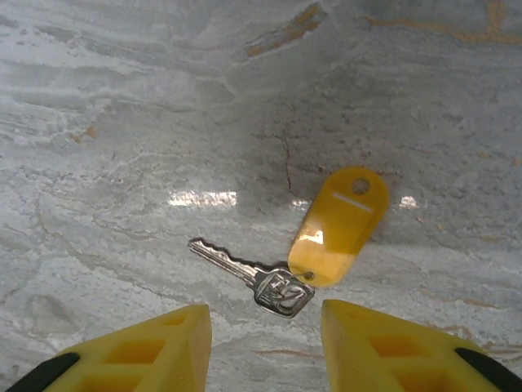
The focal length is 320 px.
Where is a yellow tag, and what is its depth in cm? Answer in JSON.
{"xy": [351, 204], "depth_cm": 10.5}
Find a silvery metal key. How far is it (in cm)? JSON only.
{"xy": [278, 290], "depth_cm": 12.9}
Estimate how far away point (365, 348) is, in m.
0.065
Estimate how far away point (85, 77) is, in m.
0.108
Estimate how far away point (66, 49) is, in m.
0.105
